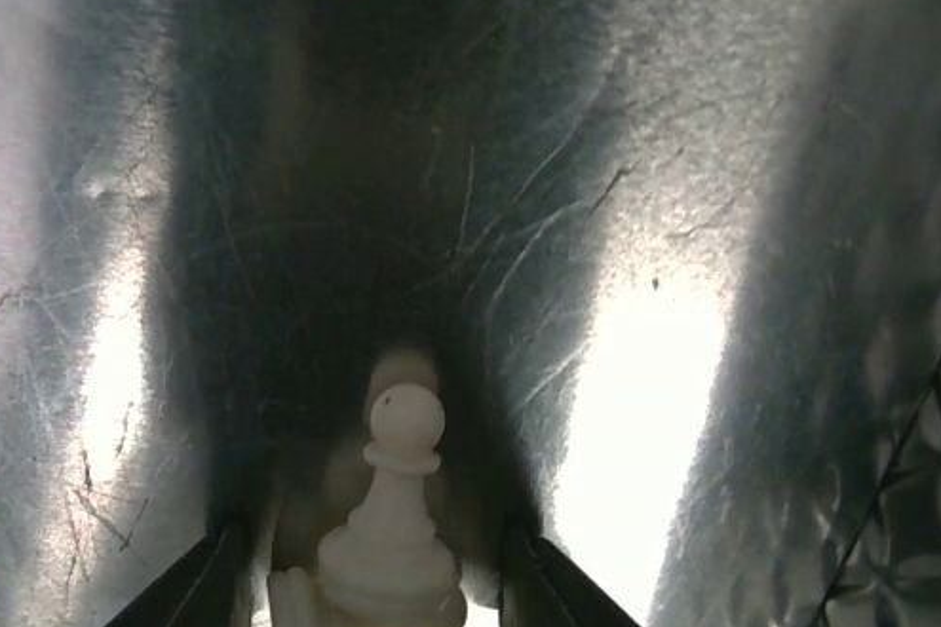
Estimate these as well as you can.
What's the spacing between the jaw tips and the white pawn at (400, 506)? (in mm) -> Distance is 13 millimetres.
